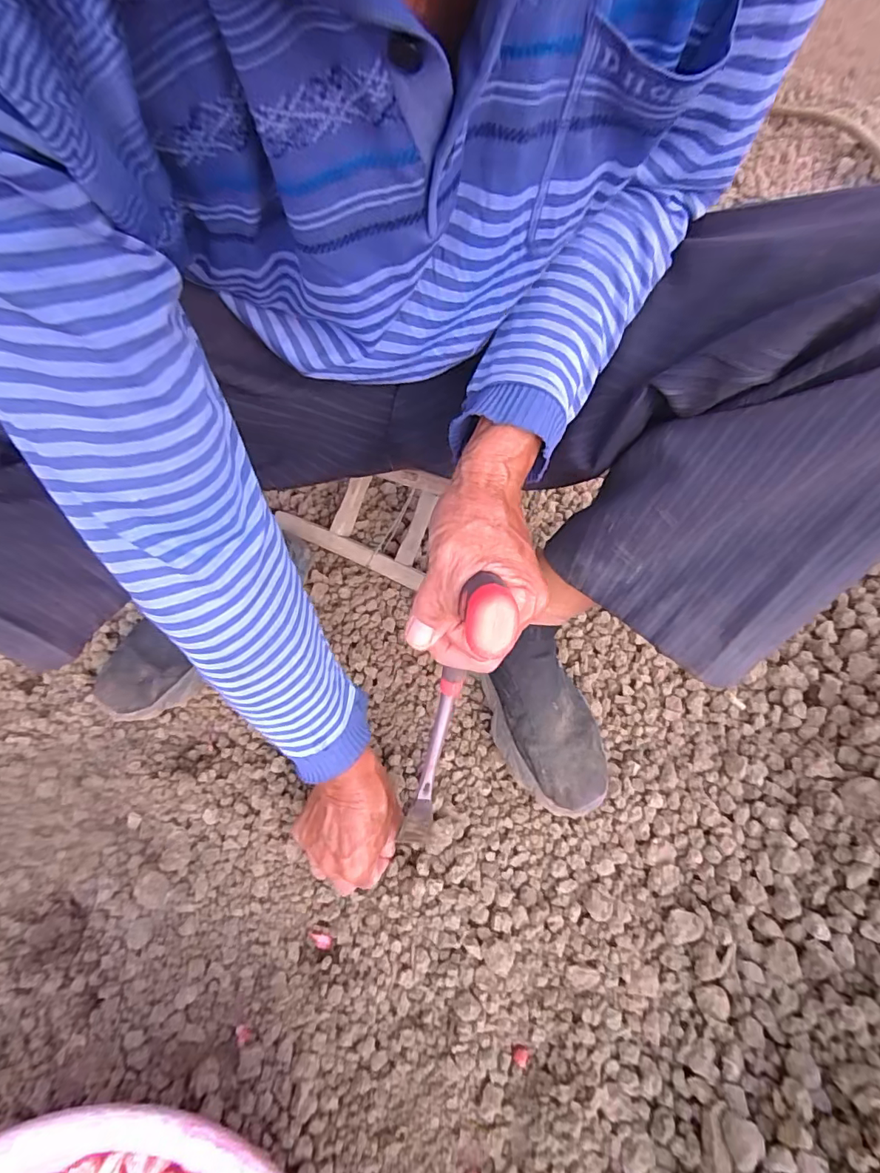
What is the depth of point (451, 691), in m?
0.331
